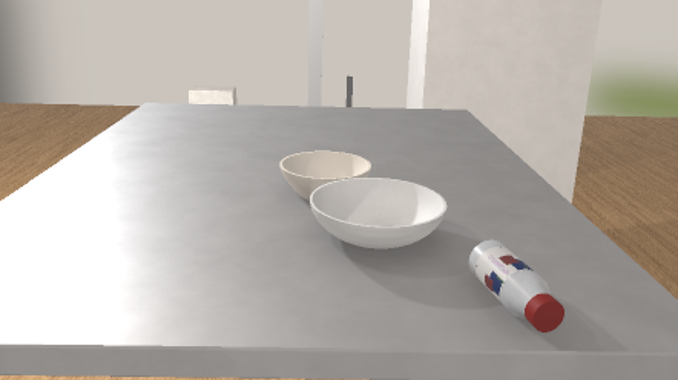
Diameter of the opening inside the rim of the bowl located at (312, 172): 12.1 centimetres
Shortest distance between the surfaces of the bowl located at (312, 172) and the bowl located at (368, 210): 0.6 centimetres
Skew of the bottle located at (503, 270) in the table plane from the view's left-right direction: 76°
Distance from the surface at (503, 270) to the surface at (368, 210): 23.4 centimetres
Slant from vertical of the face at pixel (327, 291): 90°
